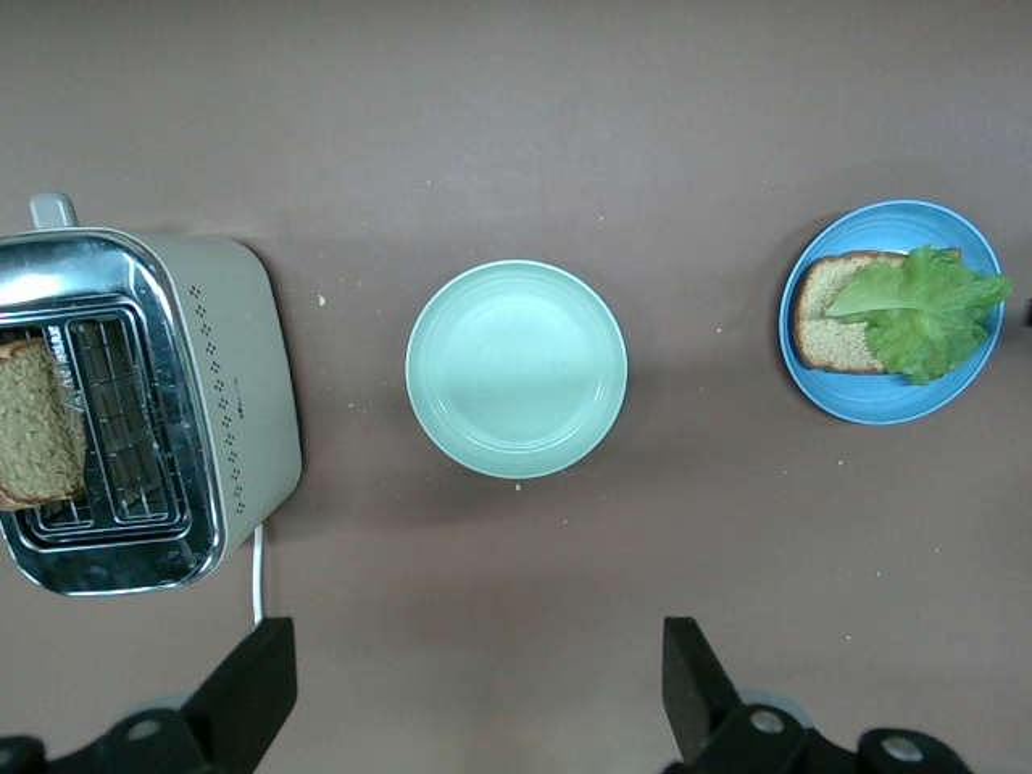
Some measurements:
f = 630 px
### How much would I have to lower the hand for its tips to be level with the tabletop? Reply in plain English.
I'd estimate 0.432 m.

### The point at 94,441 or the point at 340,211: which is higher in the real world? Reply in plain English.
The point at 94,441 is higher.

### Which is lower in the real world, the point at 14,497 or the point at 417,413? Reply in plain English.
It's the point at 417,413.

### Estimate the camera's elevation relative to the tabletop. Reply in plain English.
The camera is at 0.579 m.

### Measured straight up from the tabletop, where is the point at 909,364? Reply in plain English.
Its height is 0.029 m.

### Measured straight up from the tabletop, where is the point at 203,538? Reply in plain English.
Its height is 0.179 m.

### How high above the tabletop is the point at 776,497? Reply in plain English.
Its height is 0.000 m.

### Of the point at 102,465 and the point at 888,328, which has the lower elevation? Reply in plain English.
It's the point at 888,328.

